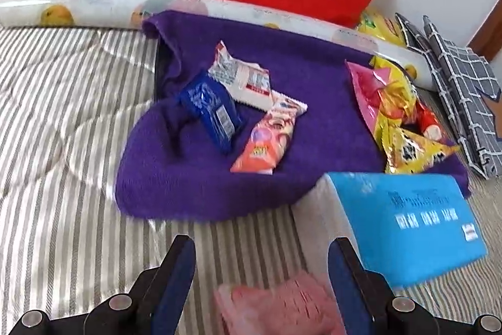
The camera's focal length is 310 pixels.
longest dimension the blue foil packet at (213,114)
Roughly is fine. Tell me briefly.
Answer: Looks like 2 inches.
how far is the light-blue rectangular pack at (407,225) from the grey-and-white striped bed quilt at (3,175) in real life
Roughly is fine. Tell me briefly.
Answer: Somewhere around 11 inches.
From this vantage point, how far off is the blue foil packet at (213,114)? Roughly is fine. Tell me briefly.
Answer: Close to 9 inches.
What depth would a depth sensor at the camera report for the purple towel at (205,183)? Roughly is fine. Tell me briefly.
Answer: 7 inches, roughly.
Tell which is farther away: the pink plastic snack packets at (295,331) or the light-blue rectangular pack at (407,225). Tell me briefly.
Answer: The light-blue rectangular pack lies farther out.
